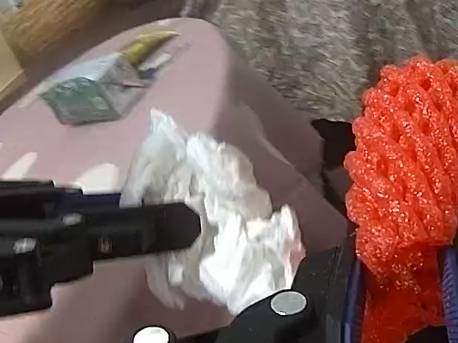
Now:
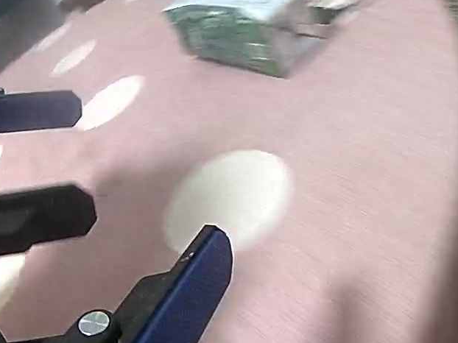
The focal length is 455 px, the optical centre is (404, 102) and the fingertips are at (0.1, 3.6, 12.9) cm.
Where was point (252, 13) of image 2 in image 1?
[90, 77]
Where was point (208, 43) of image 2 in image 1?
[70, 109]
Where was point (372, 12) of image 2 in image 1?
[180, 61]
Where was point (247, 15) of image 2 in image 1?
[87, 79]
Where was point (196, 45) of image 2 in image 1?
[66, 116]
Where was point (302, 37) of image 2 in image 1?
[128, 88]
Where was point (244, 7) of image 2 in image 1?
[85, 75]
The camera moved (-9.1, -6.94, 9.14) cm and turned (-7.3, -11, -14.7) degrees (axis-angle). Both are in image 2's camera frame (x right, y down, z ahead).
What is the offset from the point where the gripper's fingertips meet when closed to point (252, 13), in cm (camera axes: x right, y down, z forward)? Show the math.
Match in image 1: (90, 77)
Lens distortion: too large to triangulate
Depth ≈ 25.9 cm
Right of the camera ≈ -9.1 cm
Down from the camera ≈ -5.4 cm
From the fingertips = (right, down, depth) - fingertips = (-9.1, -5.4, 25.9) - (0.1, 3.6, 12.9) = (-9.2, -9.0, 13.0) cm
Would closing now pinch that exact spot? no
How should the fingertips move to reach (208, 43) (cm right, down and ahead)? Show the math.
Match in image 1: (70, 109)
Lens distortion: too large to triangulate
Depth ≈ 30.3 cm
Right of the camera ≈ -14.0 cm
Down from the camera ≈ -4.3 cm
From the fingertips = (right, down, depth) - fingertips = (-14.0, -4.3, 30.3) - (0.1, 3.6, 12.9) = (-14.1, -7.9, 17.4) cm
Would closing now pinch that exact spot? no
